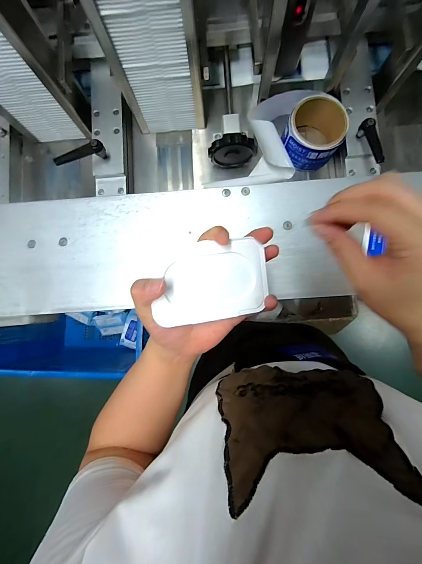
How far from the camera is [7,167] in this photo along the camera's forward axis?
474mm

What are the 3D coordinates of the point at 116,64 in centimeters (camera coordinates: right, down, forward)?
(-12.2, -28.0, 36.5)

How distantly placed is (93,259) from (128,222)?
77 millimetres

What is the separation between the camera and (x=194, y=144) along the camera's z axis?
0.50 meters

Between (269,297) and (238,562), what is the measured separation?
186mm

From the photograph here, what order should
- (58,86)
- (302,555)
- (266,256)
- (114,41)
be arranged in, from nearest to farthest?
1. (302,555)
2. (266,256)
3. (114,41)
4. (58,86)

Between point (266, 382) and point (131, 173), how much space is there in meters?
0.41

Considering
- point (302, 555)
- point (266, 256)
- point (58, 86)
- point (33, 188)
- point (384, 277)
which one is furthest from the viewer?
point (33, 188)

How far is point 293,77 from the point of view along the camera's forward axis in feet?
1.66

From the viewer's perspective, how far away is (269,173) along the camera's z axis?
48.4cm

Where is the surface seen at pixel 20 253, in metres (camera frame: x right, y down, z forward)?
(-0.297, -0.044, 0.439)

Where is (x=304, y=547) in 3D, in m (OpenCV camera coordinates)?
(0.054, 0.153, 0.163)

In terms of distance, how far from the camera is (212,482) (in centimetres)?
20.0

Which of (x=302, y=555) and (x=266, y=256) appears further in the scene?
(x=266, y=256)

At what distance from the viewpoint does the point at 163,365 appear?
30.1 cm

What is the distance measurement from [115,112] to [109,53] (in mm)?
112

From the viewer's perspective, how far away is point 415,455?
20.0cm

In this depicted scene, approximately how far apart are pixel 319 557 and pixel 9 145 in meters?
0.64

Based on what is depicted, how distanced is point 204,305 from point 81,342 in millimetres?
1260

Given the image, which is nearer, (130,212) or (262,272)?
(262,272)

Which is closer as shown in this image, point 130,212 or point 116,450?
point 116,450

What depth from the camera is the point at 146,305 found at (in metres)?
0.25

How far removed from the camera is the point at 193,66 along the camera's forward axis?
0.38 meters
